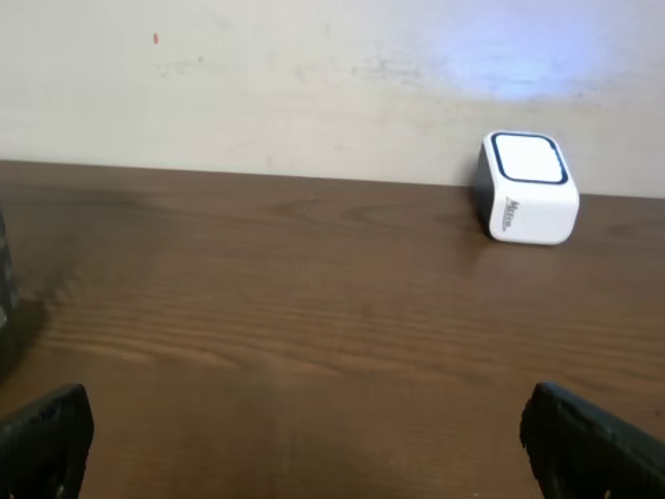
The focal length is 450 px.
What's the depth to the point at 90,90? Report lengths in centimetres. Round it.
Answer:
53 cm
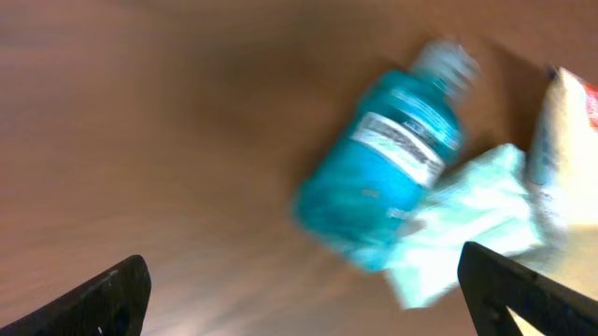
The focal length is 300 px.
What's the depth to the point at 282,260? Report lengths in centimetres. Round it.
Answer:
21 cm
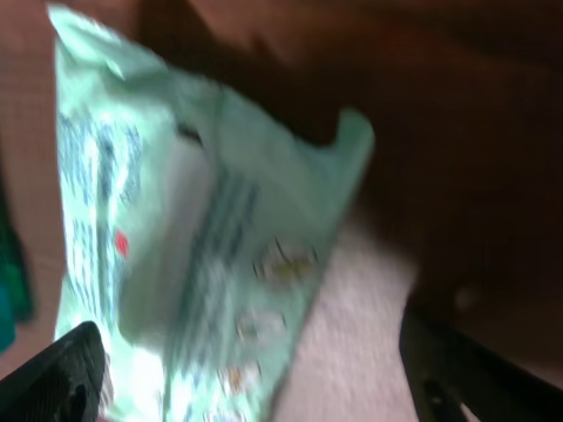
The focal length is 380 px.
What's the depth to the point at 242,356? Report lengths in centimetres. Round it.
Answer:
10 cm
